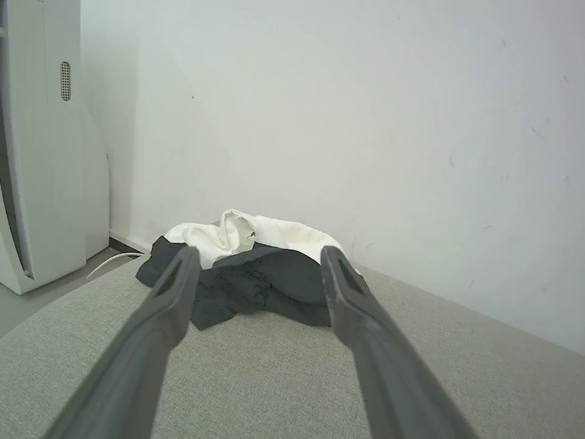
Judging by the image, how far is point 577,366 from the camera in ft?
1.380

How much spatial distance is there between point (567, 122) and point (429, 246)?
0.329 m

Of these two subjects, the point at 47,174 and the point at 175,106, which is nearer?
the point at 47,174

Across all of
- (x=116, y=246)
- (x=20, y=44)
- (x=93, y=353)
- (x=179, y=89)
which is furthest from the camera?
(x=116, y=246)

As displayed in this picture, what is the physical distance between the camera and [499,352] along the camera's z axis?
0.400m

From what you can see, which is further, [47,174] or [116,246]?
[116,246]

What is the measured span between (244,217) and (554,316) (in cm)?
68.0

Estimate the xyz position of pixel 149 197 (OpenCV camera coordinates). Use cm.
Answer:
(-45.3, -6.9, 90.9)

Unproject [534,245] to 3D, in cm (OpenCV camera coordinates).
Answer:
(47.2, 5.1, 60.2)

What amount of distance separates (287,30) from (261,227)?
19.70 inches

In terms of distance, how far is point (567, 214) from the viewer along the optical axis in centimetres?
56.8

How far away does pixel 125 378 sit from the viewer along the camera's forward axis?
0.056m

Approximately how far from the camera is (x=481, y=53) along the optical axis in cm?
53.9

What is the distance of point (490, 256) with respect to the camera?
0.635 m

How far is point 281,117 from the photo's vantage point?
69.6cm

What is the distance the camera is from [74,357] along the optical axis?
0.263 metres

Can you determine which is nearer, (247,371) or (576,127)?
(247,371)

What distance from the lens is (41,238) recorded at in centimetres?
70.0

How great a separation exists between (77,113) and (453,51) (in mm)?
846

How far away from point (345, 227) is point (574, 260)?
443 millimetres

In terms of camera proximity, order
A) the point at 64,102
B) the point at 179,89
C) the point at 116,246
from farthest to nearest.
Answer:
the point at 116,246
the point at 179,89
the point at 64,102

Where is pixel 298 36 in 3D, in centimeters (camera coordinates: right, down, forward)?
(1.2, -39.3, 62.9)

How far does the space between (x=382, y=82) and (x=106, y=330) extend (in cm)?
62.6
